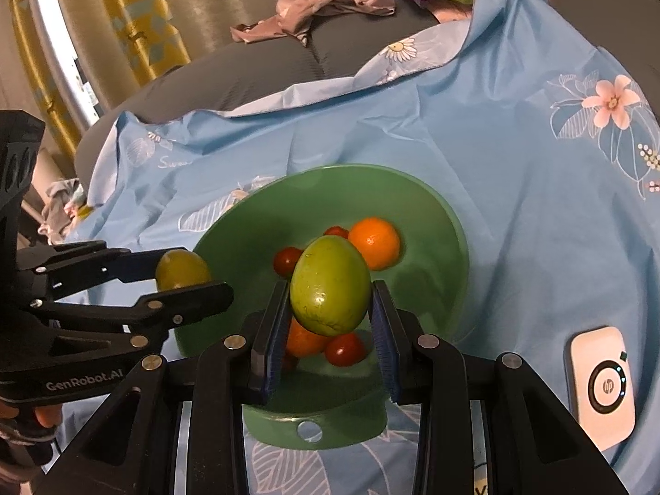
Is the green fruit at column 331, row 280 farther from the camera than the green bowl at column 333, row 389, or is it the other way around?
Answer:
green bowl
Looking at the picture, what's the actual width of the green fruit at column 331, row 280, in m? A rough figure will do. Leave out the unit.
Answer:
0.03
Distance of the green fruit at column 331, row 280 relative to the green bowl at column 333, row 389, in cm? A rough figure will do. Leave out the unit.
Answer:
12
